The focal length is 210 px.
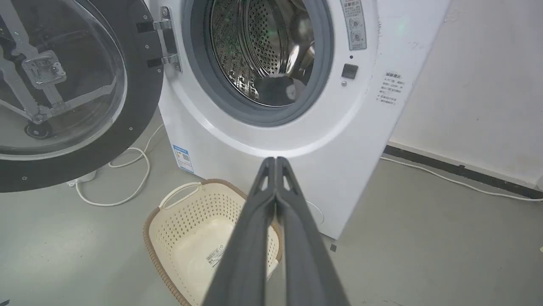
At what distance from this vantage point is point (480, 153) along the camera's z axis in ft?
2.513

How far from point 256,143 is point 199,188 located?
0.206 metres

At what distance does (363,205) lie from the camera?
0.723 metres

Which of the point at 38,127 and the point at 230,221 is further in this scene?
the point at 230,221

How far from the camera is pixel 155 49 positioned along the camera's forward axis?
460 mm

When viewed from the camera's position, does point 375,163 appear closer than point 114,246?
Yes

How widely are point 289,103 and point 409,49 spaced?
32.2 cm

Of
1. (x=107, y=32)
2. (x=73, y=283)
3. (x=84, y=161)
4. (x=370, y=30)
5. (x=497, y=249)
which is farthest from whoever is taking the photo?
(x=497, y=249)

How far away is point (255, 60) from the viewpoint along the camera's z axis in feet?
2.404

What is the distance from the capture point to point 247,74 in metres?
0.667

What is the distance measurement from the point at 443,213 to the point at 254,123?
0.734 metres

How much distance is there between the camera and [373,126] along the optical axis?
0.359m

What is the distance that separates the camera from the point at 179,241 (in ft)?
1.905

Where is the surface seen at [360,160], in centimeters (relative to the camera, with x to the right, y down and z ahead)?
(18.0, 1.7, 40.7)

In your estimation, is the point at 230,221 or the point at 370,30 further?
the point at 230,221

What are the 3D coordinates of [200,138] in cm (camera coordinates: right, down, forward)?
(-20.4, -3.8, 61.9)

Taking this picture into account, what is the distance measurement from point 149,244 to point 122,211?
0.323m

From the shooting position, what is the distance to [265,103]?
22.65 inches

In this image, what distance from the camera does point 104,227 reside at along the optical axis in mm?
621

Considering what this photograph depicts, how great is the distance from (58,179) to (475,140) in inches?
49.09

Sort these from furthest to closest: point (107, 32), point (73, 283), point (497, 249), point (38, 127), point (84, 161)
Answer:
point (497, 249), point (73, 283), point (84, 161), point (107, 32), point (38, 127)

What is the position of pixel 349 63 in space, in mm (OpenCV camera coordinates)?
(132, -144, 340)

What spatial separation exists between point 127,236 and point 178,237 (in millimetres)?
166
